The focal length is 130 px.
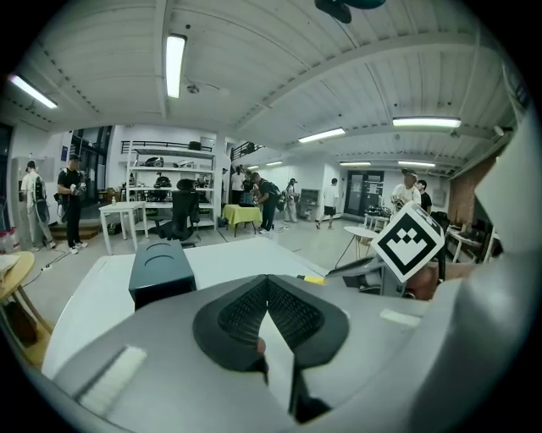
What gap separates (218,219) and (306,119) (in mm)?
3392

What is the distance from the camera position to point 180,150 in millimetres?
2268

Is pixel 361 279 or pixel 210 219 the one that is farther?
pixel 210 219

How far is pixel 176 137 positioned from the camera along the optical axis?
583.3 cm

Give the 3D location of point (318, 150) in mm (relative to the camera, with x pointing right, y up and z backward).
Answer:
(2030, 2523, -4510)

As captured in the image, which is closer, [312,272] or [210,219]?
[312,272]

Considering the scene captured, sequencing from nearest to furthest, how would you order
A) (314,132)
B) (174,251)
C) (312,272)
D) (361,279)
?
(361,279)
(174,251)
(312,272)
(314,132)

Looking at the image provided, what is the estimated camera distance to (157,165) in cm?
211.2

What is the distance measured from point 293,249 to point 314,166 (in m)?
3.870

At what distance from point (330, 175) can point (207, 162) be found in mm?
6717

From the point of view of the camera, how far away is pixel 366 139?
289.2cm

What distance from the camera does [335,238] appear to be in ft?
10.470

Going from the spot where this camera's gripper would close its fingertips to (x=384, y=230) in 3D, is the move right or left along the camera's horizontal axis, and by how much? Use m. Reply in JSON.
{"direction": "right", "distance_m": 0.142}

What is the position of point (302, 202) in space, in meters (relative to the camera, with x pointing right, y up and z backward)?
(1.525, 0.500, -5.340)

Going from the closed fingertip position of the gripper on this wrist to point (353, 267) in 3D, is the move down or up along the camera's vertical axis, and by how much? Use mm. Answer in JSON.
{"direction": "down", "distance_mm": 33}

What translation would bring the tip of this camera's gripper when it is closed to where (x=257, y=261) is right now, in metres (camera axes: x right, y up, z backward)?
(-0.044, -0.132, -0.368)

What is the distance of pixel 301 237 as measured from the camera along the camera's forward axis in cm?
318.7

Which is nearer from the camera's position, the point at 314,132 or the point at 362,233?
the point at 362,233

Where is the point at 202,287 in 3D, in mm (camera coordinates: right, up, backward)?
(-179, -204, -306)

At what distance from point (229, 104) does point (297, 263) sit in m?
3.220

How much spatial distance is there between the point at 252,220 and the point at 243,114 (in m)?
2.599

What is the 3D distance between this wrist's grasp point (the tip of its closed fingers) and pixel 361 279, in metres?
0.138

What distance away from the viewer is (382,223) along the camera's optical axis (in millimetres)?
3882

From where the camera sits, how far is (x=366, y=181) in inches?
196.59

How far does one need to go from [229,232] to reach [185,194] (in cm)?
166.3

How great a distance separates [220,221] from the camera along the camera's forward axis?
10.954 ft

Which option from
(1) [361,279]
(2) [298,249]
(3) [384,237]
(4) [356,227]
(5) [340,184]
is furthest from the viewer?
(5) [340,184]
